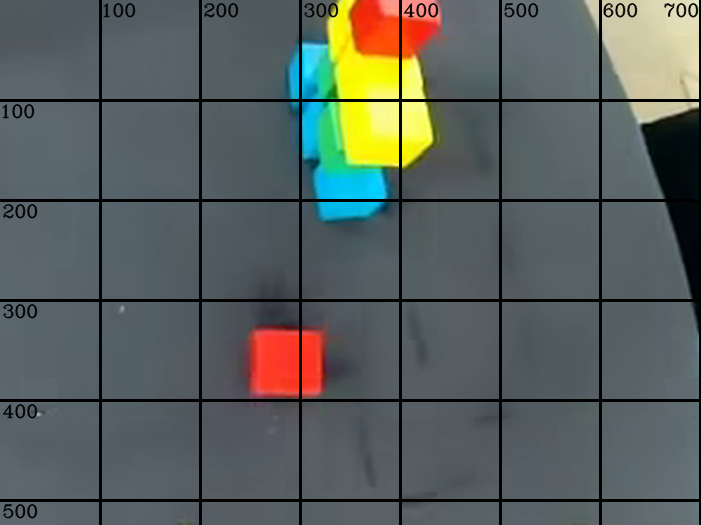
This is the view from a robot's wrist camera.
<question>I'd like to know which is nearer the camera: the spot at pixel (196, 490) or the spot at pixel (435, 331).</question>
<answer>the spot at pixel (196, 490)</answer>
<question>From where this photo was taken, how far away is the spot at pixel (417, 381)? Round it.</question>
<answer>28 cm</answer>
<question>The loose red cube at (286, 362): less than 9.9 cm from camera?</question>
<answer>no</answer>
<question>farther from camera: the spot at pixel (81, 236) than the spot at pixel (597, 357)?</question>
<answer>no</answer>
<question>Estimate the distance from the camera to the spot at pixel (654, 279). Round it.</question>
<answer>38 cm</answer>
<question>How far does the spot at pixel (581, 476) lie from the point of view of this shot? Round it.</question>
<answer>30 cm</answer>
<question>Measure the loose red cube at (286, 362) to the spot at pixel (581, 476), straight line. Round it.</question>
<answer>23 cm</answer>
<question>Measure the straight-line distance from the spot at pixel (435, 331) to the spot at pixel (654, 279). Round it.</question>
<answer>23 cm</answer>
